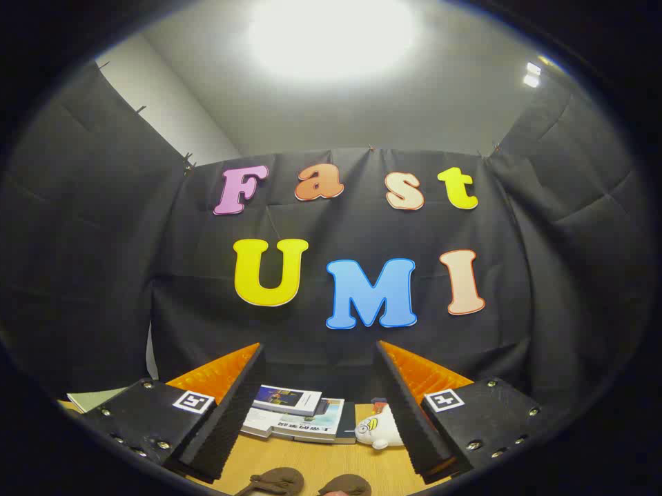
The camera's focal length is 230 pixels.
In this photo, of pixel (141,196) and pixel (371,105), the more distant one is pixel (371,105).
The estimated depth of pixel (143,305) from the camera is 803 mm.
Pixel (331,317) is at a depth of 829 mm.
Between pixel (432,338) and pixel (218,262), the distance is 980 mm.
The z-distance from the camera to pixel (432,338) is 743 mm.
